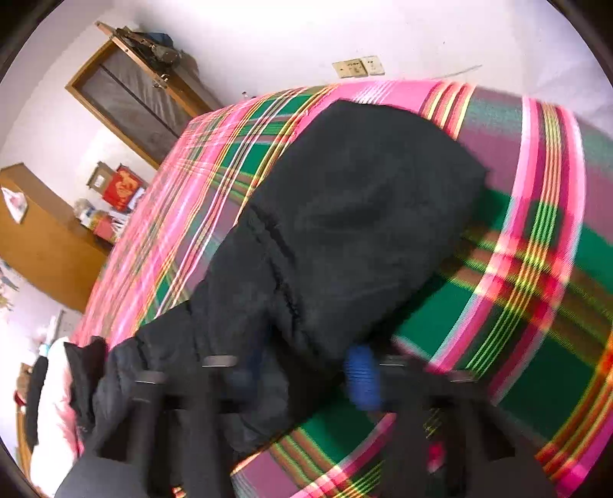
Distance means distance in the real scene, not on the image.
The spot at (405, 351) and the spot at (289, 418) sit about 7.3 cm from each other.
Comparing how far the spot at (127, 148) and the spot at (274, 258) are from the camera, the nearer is the spot at (274, 258).
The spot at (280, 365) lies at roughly 10.7 cm from the camera.
